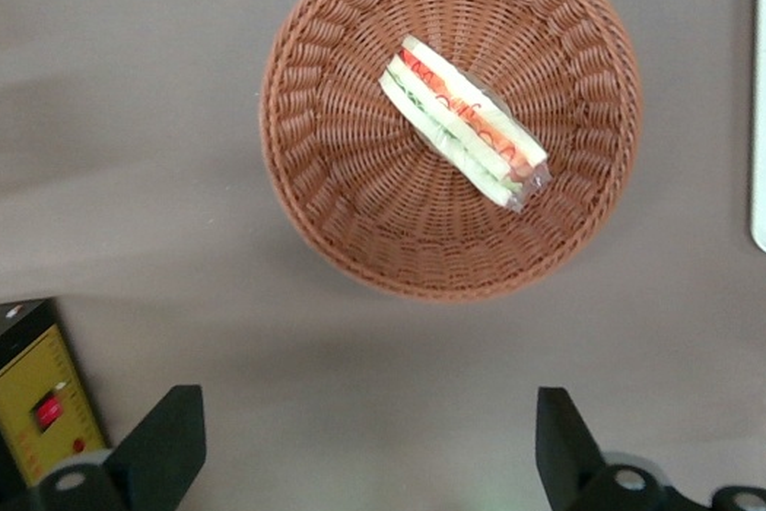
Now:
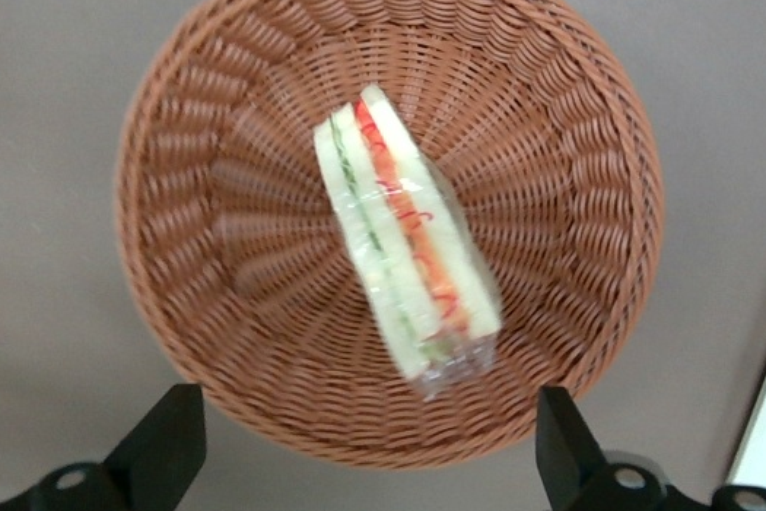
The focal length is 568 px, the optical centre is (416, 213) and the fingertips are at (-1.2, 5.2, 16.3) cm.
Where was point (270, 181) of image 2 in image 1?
[359, 128]
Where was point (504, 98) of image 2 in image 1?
[497, 12]
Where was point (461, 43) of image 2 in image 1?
out of view
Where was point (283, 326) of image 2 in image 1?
[401, 226]
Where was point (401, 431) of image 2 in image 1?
[507, 265]
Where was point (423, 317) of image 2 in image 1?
[498, 165]
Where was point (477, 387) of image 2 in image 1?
[548, 219]
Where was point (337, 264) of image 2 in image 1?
[423, 169]
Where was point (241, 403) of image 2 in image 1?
[397, 282]
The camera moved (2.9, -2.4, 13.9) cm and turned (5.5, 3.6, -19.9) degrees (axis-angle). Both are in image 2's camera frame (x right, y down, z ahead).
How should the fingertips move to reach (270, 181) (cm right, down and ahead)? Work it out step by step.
Match in image 1: (359, 128)
Lens distortion: small
Corrected for the turn = (359, 128) rotated by (-5.5, -3.6, 19.9) degrees = (347, 161)
Parallax in x = 347 - 270 = 77 px
Pixels from centre = 347 - 416 = -69 px
Depth = (focal length × move right - pixels from centre × move ahead) / parallax = (568 × 2.9 - (-69) × 13.9) / 77 = (1647.2 - (-959.1)) / 77 = 2606.3 / 77 = 33.8 cm
Right of the camera = (x - centre x) × depth / focal length = (270 - 416) × 33.8 / 568 = -8.7 cm
Down from the camera = (y - centre y) × depth / focal length = (181 - 213) × 33.8 / 568 = -1.9 cm
Offset = (right, down, depth) - fingertips = (-8.7, -1.9, 33.8) - (-1.2, 5.2, 16.3) = (-7.5, -7.1, 17.5) cm
Between the fingers? no
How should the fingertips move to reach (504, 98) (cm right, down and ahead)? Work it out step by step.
Match in image 1: (497, 12)
Lens distortion: small
Corrected for the turn = (497, 12) rotated by (-5.5, -3.6, 19.9) degrees = (512, 104)
Parallax in x = 512 - 504 = 8 px, too small to triangulate
Depth ≈ 32.5 cm
Right of the camera = (x - centre x) × depth / focal length = (504 - 416) × 32.5 / 568 = 5.0 cm
Down from the camera = (y - centre y) × depth / focal length = (98 - 213) × 32.5 / 568 = -6.6 cm
Offset = (right, down, depth) - fingertips = (5.0, -6.6, 32.5) - (-1.2, 5.2, 16.3) = (6.2, -11.8, 16.2) cm
Between the fingers? no
